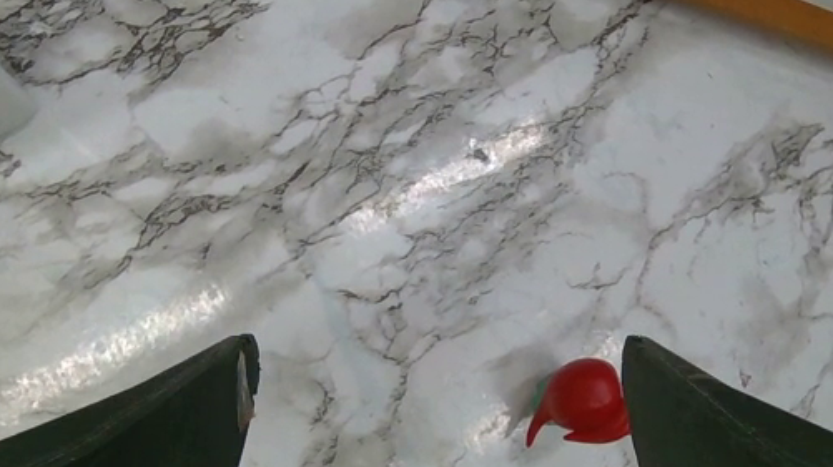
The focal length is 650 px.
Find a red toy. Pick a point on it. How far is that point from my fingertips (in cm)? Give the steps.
Where the fingertips would meet: at (437, 352), depth ≈ 14.9 cm
Red toy: at (581, 399), depth ≈ 27.1 cm
Ahead = object depth - fingertip depth = 27.1 - 14.9 = 12.2 cm
Right of the fingertips ≈ 5.5 cm
Down from the fingertips ≈ 3.5 cm
Distance = sqrt(ahead^2 + right^2 + down^2) = sqrt(12.2^2 + 5.5^2 + 3.5^2) = 13.8 cm
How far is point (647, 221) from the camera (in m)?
0.337
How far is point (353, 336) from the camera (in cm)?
29.2
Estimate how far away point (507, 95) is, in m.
0.322
